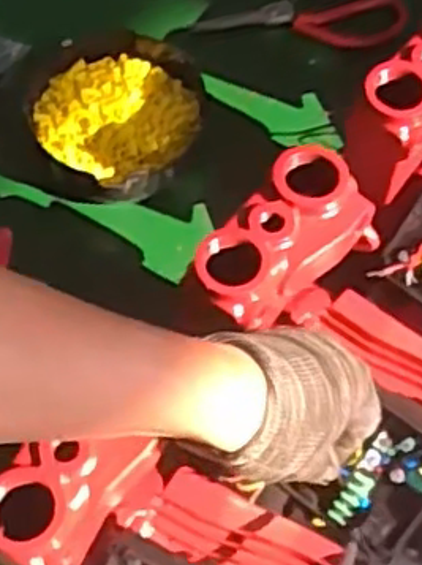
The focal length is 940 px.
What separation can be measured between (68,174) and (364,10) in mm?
313

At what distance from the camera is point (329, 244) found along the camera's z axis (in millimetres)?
526

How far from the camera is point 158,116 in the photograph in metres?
0.761

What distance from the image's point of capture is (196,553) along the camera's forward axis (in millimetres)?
517

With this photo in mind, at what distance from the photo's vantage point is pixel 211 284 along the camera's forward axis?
50.0 cm

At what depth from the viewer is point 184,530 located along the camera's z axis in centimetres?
52.6

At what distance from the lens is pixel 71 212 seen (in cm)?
75.8

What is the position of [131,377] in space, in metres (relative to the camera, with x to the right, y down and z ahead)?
(-0.033, 0.040, 0.391)

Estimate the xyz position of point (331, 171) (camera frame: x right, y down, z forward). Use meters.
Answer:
(0.069, -0.063, 0.543)

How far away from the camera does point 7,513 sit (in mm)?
458

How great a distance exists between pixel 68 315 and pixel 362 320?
272mm

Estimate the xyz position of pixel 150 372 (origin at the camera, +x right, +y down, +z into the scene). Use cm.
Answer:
(-2.6, 3.8, 39.7)

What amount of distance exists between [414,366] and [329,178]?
130 mm

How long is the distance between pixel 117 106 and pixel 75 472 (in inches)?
15.41

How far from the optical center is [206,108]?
0.776 meters

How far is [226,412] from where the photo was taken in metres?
0.418

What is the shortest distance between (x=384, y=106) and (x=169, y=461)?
24.4 centimetres

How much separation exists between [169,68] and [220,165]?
10.2cm
